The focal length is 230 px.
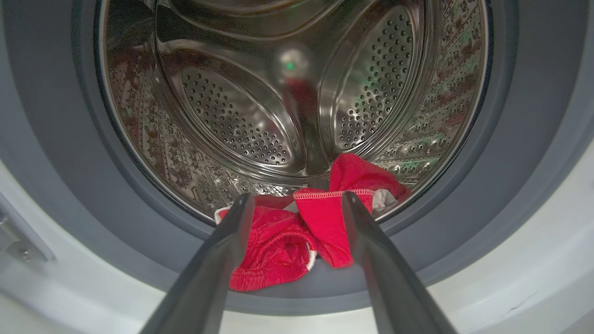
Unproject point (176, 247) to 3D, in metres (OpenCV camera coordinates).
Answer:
(-0.114, 0.082, 0.215)

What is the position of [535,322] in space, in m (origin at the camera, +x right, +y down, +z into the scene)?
(0.234, 0.157, 0.202)

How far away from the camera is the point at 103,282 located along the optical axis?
0.181 meters

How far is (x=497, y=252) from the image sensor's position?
0.571 ft

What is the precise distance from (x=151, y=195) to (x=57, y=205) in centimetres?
8.8

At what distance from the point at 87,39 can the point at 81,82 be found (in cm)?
2.9

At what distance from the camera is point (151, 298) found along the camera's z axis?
193mm

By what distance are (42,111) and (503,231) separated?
290mm

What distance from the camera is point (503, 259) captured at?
0.179 metres

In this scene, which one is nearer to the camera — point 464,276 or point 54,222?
point 54,222

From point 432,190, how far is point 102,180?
275 mm

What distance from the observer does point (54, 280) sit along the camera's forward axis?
0.177 meters

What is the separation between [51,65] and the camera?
11.6cm

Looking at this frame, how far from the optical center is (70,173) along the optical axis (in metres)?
0.143

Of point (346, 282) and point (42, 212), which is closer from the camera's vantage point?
point (42, 212)

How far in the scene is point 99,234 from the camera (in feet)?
0.516
